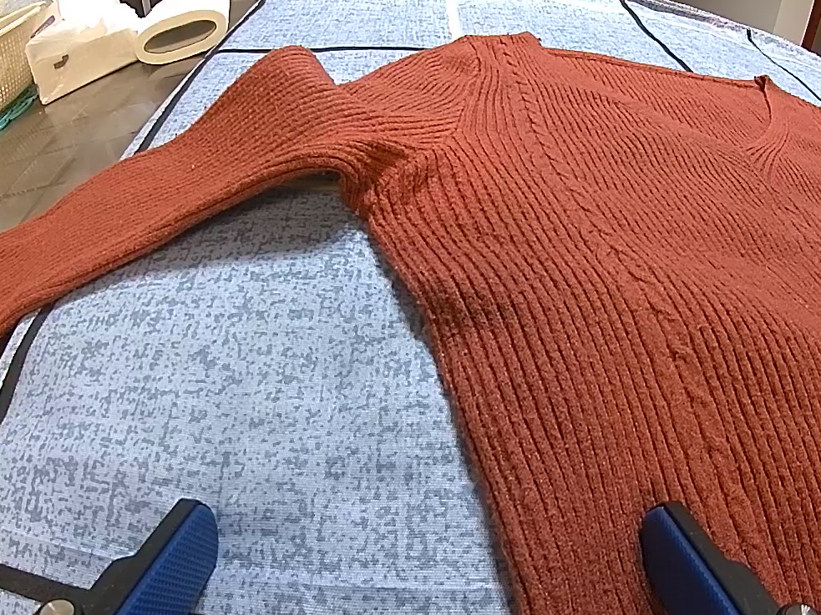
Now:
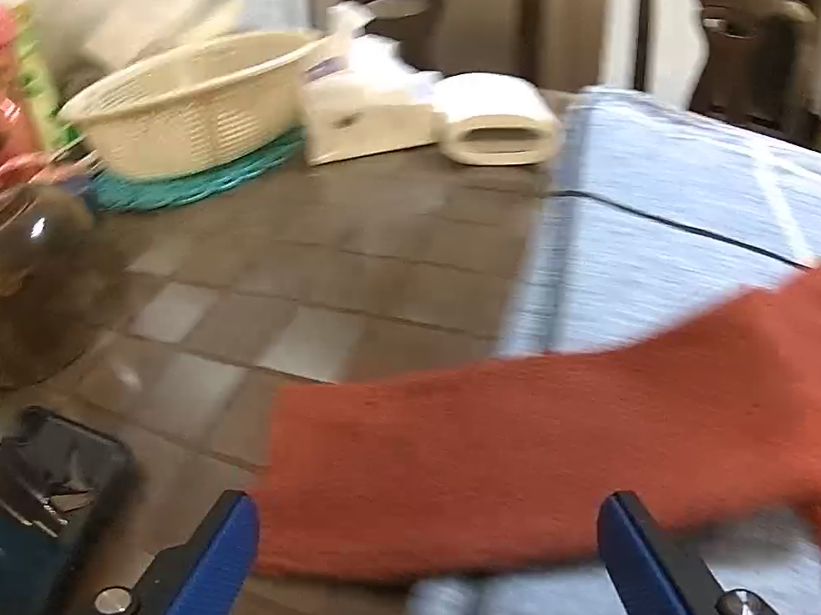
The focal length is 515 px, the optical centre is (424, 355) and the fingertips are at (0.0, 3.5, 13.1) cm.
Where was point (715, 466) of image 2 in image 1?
[226, 179]
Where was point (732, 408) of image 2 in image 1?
[257, 136]
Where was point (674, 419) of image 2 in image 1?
[208, 161]
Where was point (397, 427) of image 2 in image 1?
[29, 240]
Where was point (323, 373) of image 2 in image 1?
[2, 231]
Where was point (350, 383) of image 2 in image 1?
[15, 228]
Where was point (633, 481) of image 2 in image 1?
[160, 212]
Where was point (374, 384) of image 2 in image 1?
[27, 222]
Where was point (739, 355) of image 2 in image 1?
[272, 96]
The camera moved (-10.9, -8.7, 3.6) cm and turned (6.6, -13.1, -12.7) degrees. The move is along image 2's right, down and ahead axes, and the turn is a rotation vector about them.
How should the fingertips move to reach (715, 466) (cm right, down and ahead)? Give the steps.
In image 1: (226, 179)
Lens distortion: too large to triangulate
Estimated depth ≈ 14.3 cm
Right of the camera ≈ 9.3 cm
Down from the camera ≈ 3.5 cm
From the fingertips = (right, down, depth) - fingertips = (9.3, 3.5, 14.3) - (0.0, 3.5, 13.1) = (9.3, 0.0, 1.2) cm
Is that point where the fingertips would close? no
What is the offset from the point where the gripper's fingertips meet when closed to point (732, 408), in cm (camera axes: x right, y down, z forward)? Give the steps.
In image 1: (257, 136)
Lens distortion: too large to triangulate
Estimated depth ≈ 15.3 cm
Right of the camera ≈ 10.5 cm
Down from the camera ≈ 1.8 cm
From the fingertips = (right, down, depth) - fingertips = (10.5, 1.8, 15.3) - (0.0, 3.5, 13.1) = (10.5, -1.7, 2.2) cm
Is that point where the fingertips would close? no
